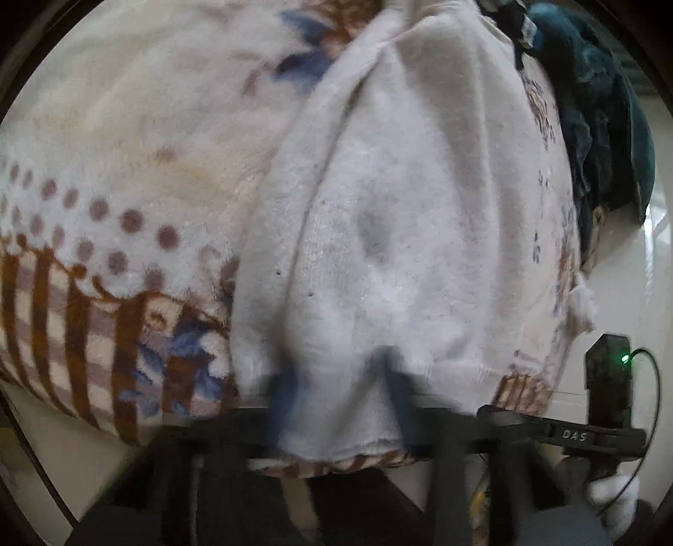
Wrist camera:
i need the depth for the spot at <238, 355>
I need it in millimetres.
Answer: 113 millimetres
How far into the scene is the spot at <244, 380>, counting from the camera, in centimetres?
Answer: 11.3 centimetres
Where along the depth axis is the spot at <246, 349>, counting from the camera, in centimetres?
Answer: 11.4 centimetres
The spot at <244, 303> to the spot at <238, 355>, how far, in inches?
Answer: 1.0 inches
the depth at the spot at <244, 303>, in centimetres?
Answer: 11.2 centimetres
